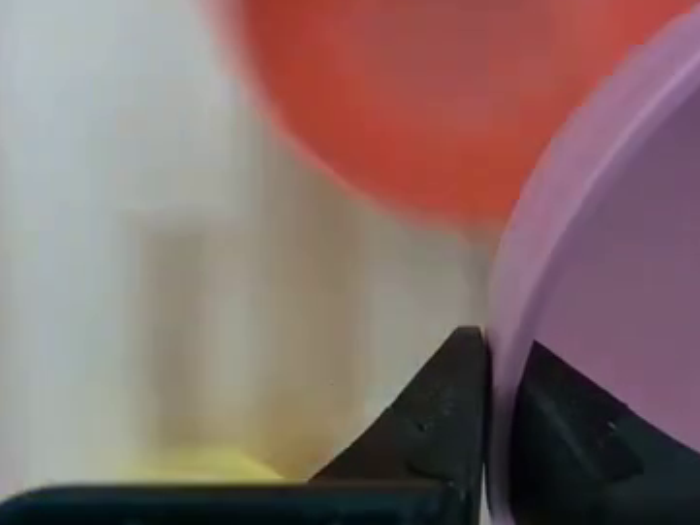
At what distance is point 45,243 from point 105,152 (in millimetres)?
41

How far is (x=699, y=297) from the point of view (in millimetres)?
112

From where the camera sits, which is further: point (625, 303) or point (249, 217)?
point (249, 217)

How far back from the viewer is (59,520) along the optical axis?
38 mm

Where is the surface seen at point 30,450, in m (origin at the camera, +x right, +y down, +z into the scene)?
(-0.121, 0.072, 0.260)

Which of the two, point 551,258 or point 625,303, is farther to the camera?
point 625,303

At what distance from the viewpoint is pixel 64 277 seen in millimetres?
250

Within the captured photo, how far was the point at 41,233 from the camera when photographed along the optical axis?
24.7 centimetres

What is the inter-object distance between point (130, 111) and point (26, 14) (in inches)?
1.88

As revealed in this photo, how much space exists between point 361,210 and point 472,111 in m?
0.057

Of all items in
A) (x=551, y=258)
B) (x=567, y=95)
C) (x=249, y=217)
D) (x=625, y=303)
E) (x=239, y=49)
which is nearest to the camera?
(x=551, y=258)

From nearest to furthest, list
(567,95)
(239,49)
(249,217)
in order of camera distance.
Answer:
(239,49)
(567,95)
(249,217)

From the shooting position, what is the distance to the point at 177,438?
0.851 feet

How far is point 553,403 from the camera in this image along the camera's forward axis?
74 millimetres

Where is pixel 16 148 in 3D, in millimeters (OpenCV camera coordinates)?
(-119, -42, 243)

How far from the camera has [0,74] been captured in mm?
239

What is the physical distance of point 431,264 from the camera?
0.815 ft

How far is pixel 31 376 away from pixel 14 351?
0.011 metres

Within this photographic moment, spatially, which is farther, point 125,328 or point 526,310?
point 125,328

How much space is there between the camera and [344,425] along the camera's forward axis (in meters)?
0.259

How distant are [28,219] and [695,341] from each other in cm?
22.8

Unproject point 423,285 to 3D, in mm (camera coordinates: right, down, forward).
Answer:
(30, 9, 250)

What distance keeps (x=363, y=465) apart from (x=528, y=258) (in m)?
0.037
